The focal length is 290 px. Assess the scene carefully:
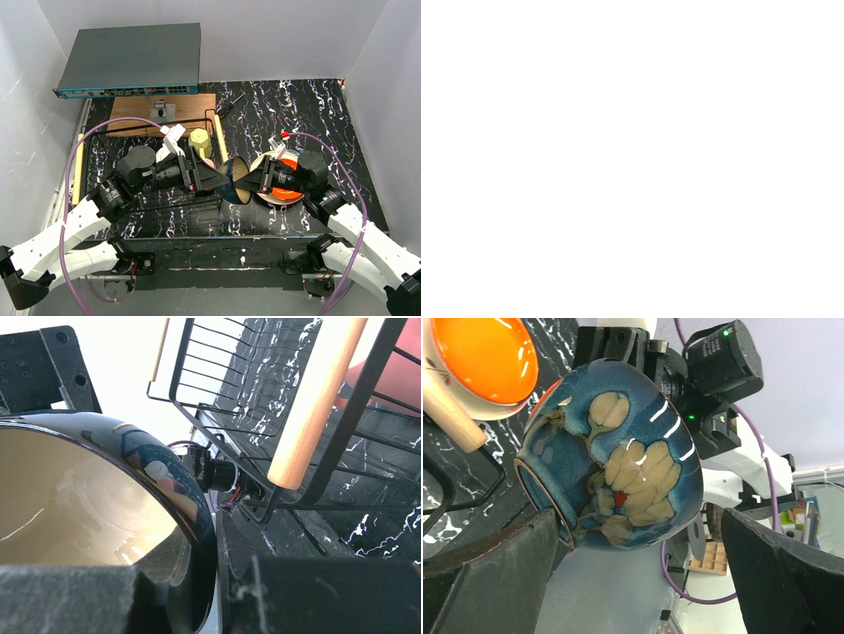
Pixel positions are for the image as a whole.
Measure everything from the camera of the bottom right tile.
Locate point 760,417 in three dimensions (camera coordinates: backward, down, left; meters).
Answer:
(-0.666, -0.139, -0.303)

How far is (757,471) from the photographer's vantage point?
417 mm

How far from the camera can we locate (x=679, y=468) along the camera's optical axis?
0.14 m

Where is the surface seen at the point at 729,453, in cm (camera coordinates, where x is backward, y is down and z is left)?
(-36.9, -2.9, -12.6)

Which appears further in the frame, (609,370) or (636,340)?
(636,340)

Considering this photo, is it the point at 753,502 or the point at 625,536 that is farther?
the point at 753,502

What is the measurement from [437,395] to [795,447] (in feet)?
2.36

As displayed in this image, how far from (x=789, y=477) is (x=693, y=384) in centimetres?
27.4

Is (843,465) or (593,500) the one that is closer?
(593,500)

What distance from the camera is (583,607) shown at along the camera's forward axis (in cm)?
53.8

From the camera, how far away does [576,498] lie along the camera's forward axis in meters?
0.14

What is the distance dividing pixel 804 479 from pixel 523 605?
753 millimetres

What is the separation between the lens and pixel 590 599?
21.97 inches

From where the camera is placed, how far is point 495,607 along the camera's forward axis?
8.6 cm

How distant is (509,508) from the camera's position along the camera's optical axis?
1.466ft

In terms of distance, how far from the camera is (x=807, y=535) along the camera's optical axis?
0.65m

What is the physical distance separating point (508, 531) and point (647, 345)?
0.18 m
